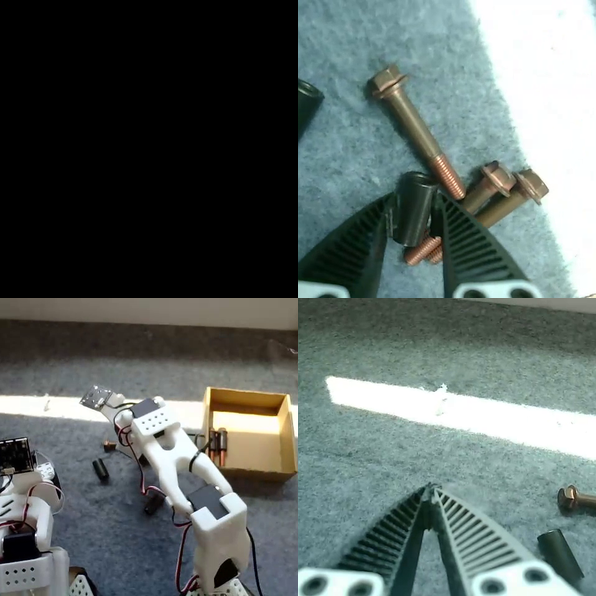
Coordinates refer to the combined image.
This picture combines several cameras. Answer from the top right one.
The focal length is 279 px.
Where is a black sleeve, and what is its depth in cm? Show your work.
Location: (413, 217)
Opposite edges: (402, 244), (421, 172)
Apparent size = sqrt((421 - 402)**2 + (244 - 172)**2) = 74 px
Real size ~ 3.7 cm
Distance from the camera = focal length * real size / apparent size = 279 * 3.7 / 74 = 13.9 cm
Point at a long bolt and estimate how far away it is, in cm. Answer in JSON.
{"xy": [413, 130], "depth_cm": 13.1}
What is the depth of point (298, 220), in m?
0.147
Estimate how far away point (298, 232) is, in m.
0.149
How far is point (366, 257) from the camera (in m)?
0.090
